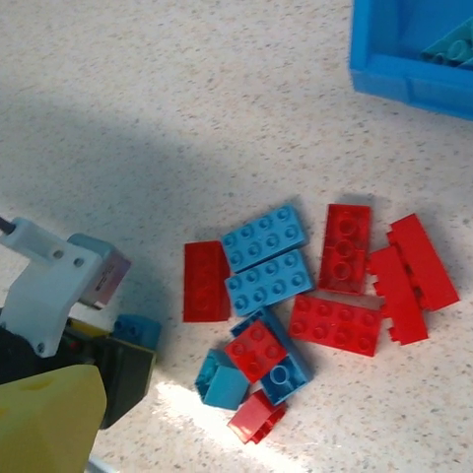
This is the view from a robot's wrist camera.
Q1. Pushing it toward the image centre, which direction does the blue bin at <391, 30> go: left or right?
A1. Left

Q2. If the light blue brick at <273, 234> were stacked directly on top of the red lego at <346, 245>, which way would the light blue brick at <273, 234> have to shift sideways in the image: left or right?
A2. Right

